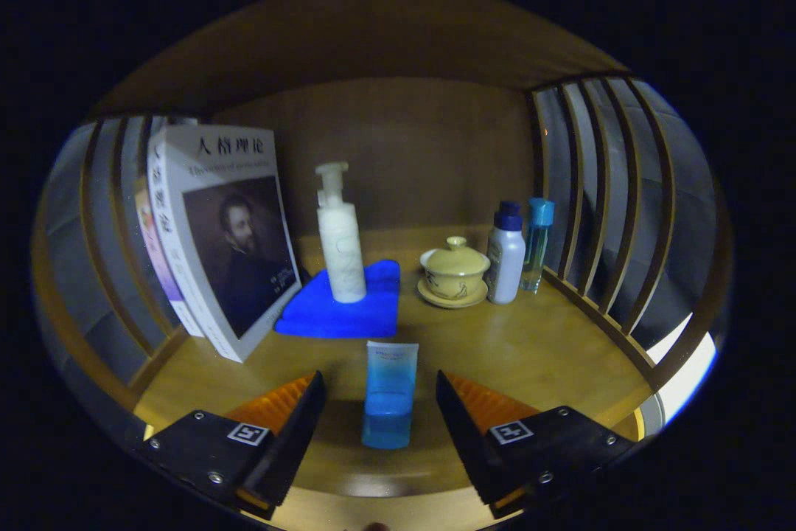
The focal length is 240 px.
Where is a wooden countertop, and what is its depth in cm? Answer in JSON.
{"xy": [527, 354], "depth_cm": 19.3}
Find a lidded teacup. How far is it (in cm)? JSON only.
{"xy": [454, 271], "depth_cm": 24.8}
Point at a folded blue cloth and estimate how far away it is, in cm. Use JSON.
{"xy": [343, 310], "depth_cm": 26.0}
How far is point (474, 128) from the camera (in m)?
0.27
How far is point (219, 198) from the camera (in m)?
0.17
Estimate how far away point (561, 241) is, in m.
0.29
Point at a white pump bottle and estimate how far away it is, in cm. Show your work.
Location: (341, 240)
Edges: (320, 236), (358, 230)
Span in the image = sqrt((358 - 320)^2 + (236 - 230)^2) = 38 px
Actual span: about 4.1 cm
Distance = focal length * actual span / span in the image = 240 * 4.1 / 38 = 25.9 cm
